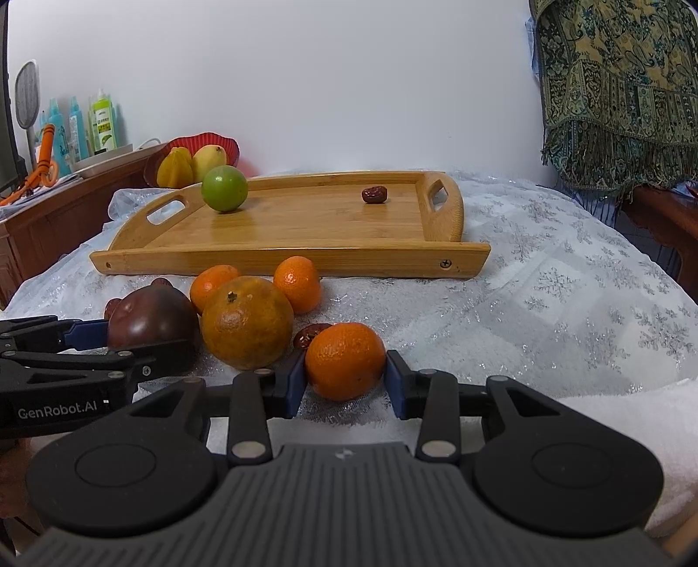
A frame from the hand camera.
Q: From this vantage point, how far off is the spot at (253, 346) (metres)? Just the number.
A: 0.156
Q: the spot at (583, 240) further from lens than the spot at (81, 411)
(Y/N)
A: Y
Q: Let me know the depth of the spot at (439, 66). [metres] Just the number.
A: 0.584
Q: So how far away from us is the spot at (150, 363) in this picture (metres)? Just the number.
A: 0.130
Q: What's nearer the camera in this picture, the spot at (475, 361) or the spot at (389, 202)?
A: spot at (475, 361)
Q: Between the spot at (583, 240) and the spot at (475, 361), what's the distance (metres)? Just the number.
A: 0.239
